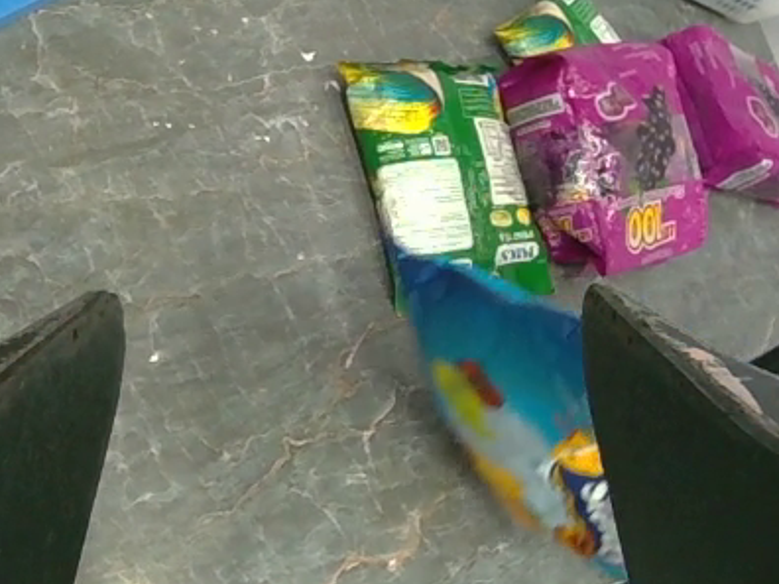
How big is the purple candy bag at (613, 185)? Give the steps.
Real size: about 14.9 cm
Opposite edges: (580, 50), (633, 265)
Size in the image = sqrt((633 - 580)^2 + (265 - 50)^2) = 221 px
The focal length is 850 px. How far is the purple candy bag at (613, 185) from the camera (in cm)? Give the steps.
Depth = focal length * real size / size in the image = 850 * 14.9 / 221 = 57.3 cm
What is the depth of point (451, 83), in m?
0.560
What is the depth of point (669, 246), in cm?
59.9
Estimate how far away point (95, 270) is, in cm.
41.5
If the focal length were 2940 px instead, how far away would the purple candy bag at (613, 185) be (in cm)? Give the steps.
Depth = focal length * real size / size in the image = 2940 * 14.9 / 221 = 198.2 cm
